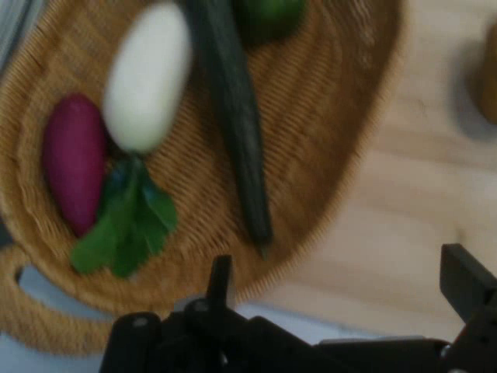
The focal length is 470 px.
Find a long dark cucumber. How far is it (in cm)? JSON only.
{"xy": [233, 116], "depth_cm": 36.1}
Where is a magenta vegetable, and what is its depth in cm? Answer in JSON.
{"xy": [74, 167], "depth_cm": 35.8}
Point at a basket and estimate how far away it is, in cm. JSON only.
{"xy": [311, 162], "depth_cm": 38.6}
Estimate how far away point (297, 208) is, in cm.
37.4
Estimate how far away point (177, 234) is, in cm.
38.9
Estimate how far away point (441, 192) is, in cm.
39.0
